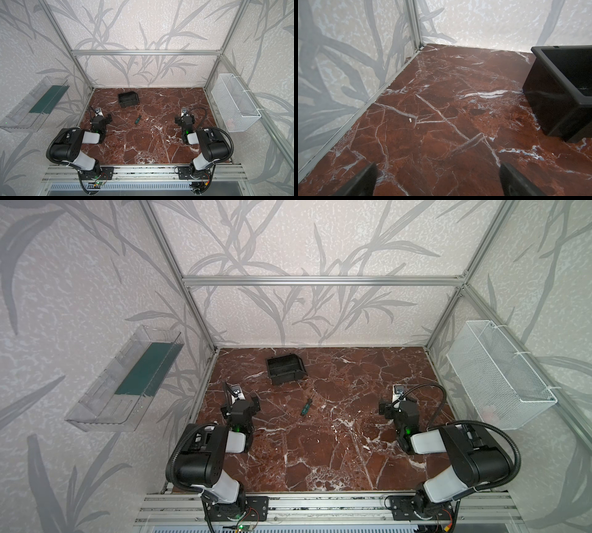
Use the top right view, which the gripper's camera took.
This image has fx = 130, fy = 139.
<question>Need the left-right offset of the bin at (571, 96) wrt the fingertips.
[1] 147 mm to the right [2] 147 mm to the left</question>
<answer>[1] 147 mm to the right</answer>
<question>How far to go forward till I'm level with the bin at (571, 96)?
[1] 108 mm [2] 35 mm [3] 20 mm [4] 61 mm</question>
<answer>[4] 61 mm</answer>
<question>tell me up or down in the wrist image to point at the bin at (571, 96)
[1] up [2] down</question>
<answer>[1] up</answer>
